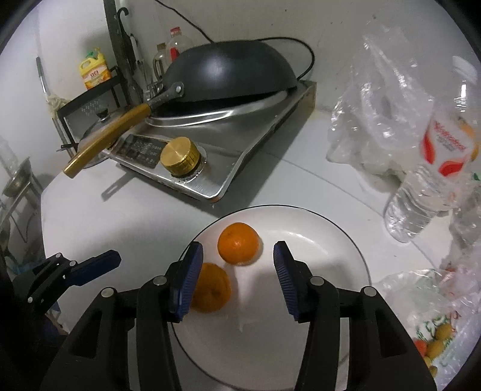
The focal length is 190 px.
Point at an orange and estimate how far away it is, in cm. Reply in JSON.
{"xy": [237, 243], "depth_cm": 15.6}
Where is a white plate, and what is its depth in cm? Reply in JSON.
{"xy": [249, 345], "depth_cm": 12.0}
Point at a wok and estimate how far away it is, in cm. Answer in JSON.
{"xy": [233, 68], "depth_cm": 24.8}
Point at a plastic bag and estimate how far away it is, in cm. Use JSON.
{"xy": [381, 115], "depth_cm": 16.0}
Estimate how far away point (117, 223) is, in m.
0.242
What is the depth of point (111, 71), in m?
0.588
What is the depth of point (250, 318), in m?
0.138
